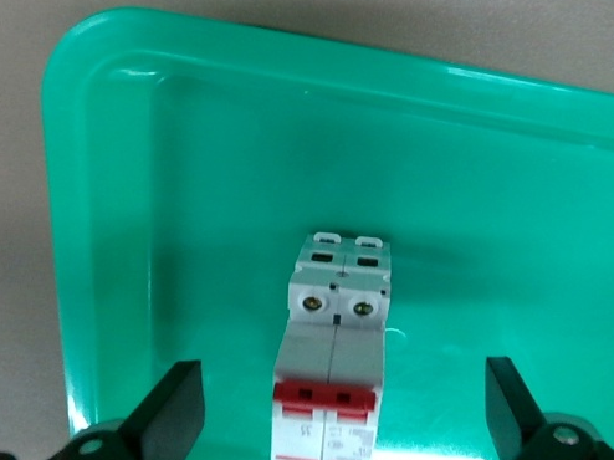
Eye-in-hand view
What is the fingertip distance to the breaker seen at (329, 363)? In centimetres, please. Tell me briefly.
Roughly 1 cm.

